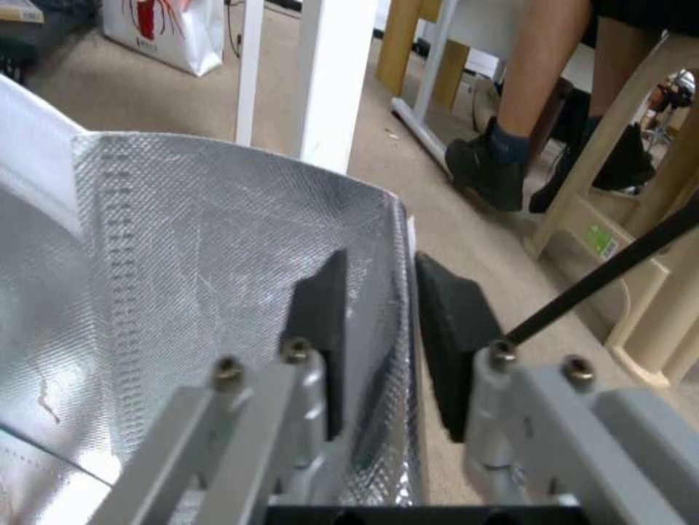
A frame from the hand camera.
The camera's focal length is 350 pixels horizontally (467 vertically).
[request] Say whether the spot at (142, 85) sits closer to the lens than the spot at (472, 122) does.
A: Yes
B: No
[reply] A
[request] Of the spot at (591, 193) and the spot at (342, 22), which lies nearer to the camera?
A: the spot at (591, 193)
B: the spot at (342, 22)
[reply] B
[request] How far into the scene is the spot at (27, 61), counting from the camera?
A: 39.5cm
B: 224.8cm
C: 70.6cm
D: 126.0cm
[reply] C
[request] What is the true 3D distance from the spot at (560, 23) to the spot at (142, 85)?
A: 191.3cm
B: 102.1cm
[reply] B
